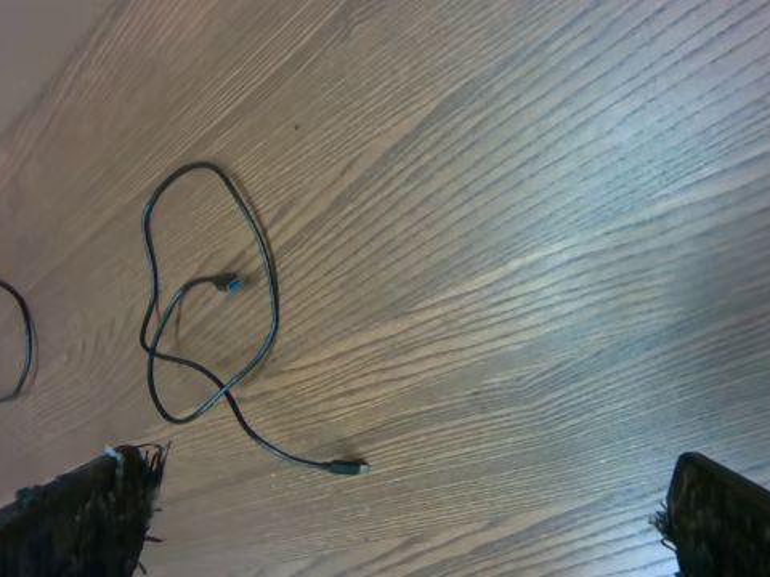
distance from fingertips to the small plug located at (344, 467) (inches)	14.1
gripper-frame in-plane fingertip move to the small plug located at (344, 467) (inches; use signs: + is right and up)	[-2.5, -9.5]
